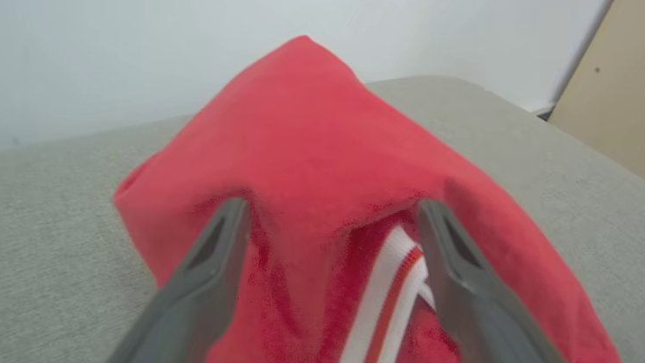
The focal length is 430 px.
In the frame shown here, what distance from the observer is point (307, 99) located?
142mm

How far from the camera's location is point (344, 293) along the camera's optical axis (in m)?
0.116

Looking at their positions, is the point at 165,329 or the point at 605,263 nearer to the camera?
the point at 165,329

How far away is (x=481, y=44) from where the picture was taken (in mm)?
891

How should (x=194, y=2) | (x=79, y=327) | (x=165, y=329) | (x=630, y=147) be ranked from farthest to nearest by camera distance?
(x=630, y=147)
(x=194, y=2)
(x=79, y=327)
(x=165, y=329)

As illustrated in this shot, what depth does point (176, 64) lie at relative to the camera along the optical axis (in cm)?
51.7

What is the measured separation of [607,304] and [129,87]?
0.514 m

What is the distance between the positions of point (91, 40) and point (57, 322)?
1.182ft

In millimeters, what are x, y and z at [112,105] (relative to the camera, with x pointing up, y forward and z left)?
(90, 493, 247)

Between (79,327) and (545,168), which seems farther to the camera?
(545,168)

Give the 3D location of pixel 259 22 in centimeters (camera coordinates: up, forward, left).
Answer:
(20.8, 55.5, 8.2)

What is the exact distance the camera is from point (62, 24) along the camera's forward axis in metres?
0.419

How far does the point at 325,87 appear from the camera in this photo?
14.8cm

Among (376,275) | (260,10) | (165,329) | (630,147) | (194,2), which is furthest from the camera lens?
(630,147)

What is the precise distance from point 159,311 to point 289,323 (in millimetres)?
55

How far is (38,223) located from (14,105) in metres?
0.281

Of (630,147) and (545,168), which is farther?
(630,147)

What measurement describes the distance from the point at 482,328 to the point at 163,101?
1.731 feet

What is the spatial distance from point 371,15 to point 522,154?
0.354 meters

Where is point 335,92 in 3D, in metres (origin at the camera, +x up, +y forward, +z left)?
(0.030, 0.146, -0.004)

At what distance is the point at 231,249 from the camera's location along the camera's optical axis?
8.7 cm

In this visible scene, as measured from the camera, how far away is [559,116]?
121.9 cm

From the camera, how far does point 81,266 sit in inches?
8.18
